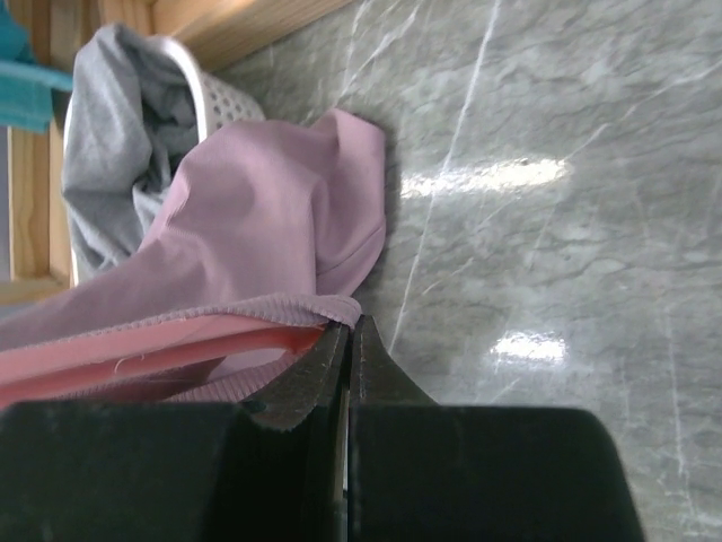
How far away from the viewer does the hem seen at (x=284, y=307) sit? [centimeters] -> About 14.0 centimeters
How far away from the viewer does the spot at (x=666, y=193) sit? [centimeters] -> About 22.3 centimeters
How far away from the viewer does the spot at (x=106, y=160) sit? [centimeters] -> About 32.3 centimeters
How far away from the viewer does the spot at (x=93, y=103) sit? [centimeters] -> About 32.0 centimeters
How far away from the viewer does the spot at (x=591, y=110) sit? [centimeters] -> About 23.9 centimeters
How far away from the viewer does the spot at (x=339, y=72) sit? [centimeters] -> About 33.7 centimeters
